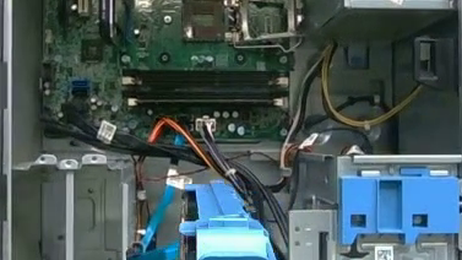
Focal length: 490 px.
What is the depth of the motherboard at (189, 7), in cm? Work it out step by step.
Actual size ≈ 24.7 cm
Endpoints: (46, 4), (300, 10)
Apparent size = √((300 − 46)² + (10 − 4)²) = 254 px
Distance from the camera = focal length × actual size ÷ apparent size = 490 × 24.7 ÷ 254 = 47.6 cm
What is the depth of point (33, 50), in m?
0.448
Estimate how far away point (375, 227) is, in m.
0.328
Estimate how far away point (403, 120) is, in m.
0.459
